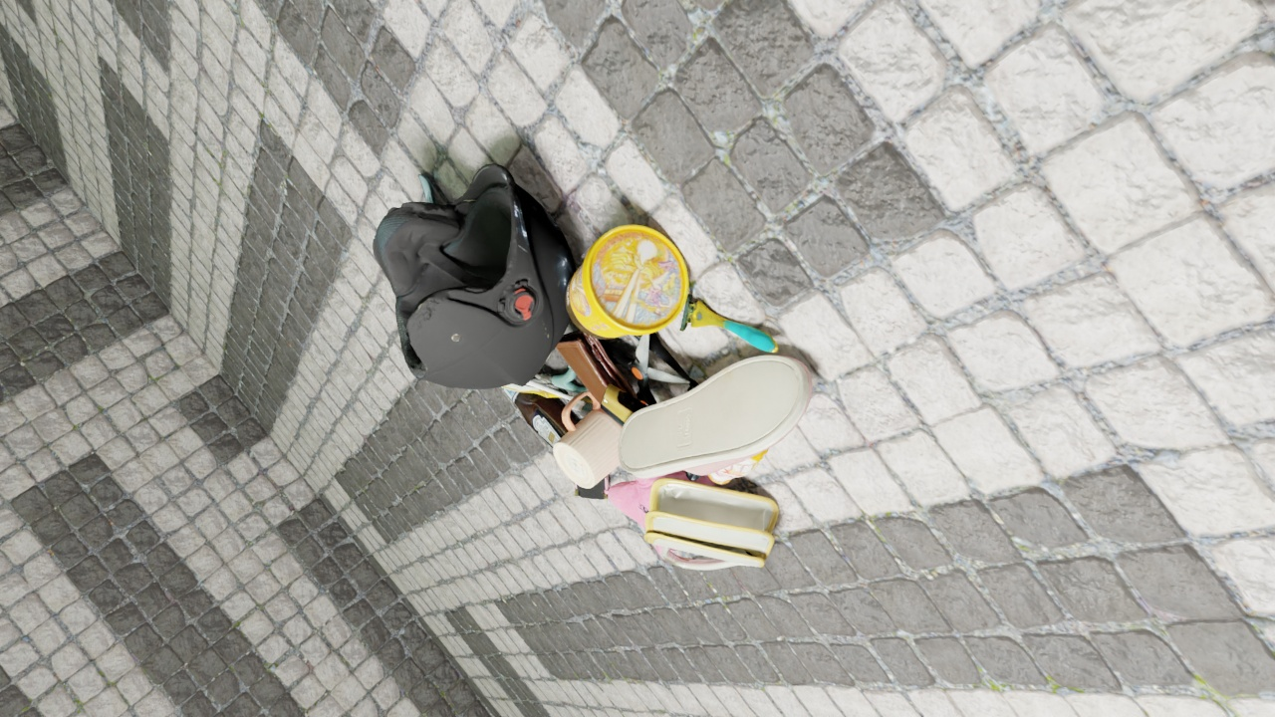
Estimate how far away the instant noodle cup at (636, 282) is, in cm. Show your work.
Edge pixels: (567, 286), (690, 286)
True size ≈ 13.7 cm
Apparent size = 690 - 567 = 123 px
Focal length ≈ 910 px
Depth = focal length · true size / apparent size = 910 · 13.7 / 123 = 101.4 cm
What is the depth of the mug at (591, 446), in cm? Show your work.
Edge pixels: (587, 393), (587, 489)
True size ≈ 13.2 cm
Apparent size = 489 - 393 = 96 px
Depth = focal length · true size / apparent size = 910 · 13.2 / 96 = 125.1 cm
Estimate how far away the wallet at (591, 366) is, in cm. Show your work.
Edge pixels: (580, 332), (631, 397)
True size ≈ 10.8 cm
Apparent size = √((631 - 580)² + (397 - 332)²) = 83 px
Depth = focal length · true size / apparent size = 910 · 10.8 / 83 = 118.4 cm
